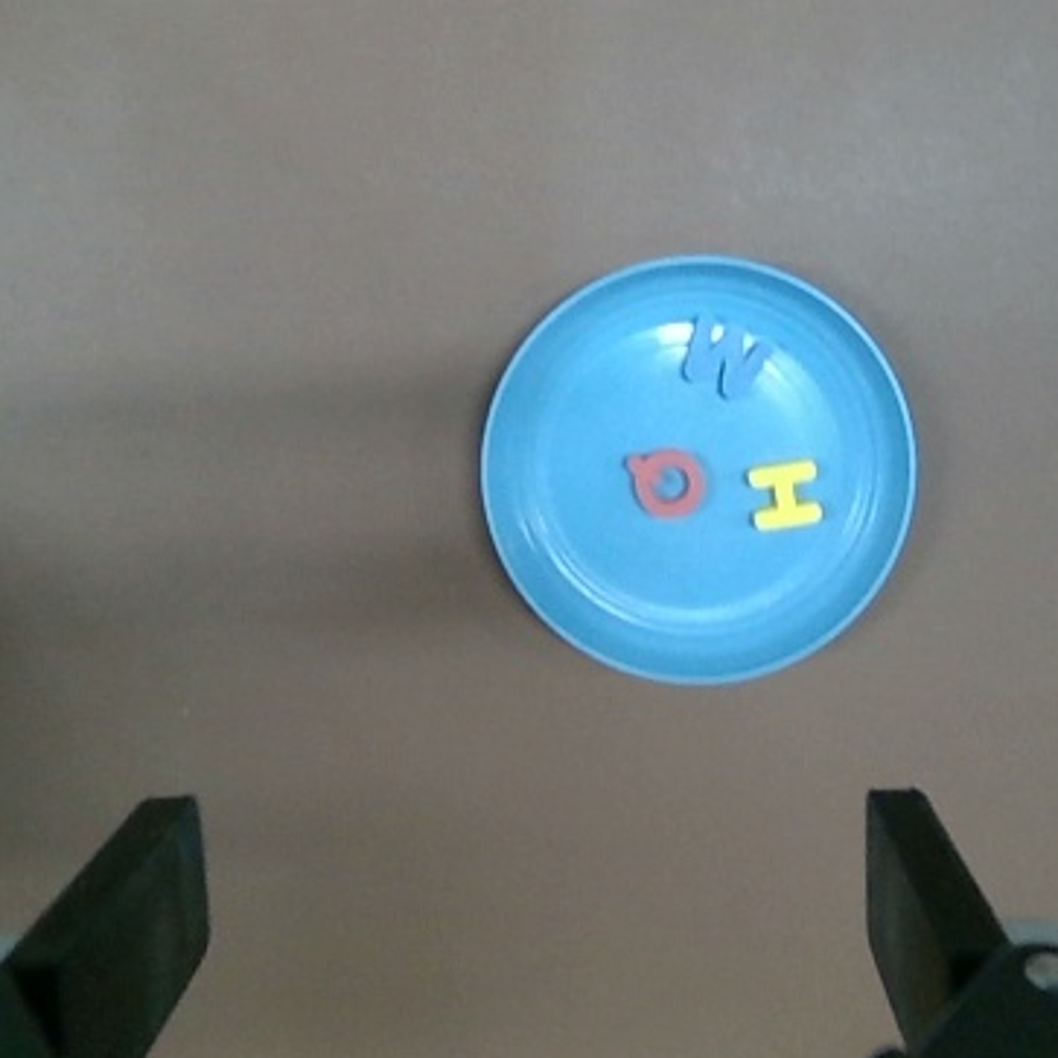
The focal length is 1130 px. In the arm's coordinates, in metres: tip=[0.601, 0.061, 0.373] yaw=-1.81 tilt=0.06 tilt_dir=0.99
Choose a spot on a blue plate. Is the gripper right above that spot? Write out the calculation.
Blue plate: at (700, 438)
Spot straight below the gripper: (628, 450)
Offset right in the picture ≈ 0.035 m
Offset up in the picture ≈ 0.005 m
Picture right, in the arm's axes = (cos(yaw), sin(yaw)) = (cos(-1.81), sin(-1.81)) = (-0.237, -0.972)
Picture up, in the arm's axes = (-sin(yaw), cos(yaw)) = (0.972, -0.237)
Move = offset right × picture right + offset up × picture up = 0.035 × (-0.237, -0.972) + 0.005 × (0.972, -0.237) = (-0.003, -0.035) m
New position = tip + move = (0.601, 0.061) + (-0.003, -0.035) = (0.598, 0.026) m
Distance to move = √((-0.003)² + (-0.035)²) = 0.035 m
Lined up (within 0.02 m)? 0.035 ≥ 0.02, so no
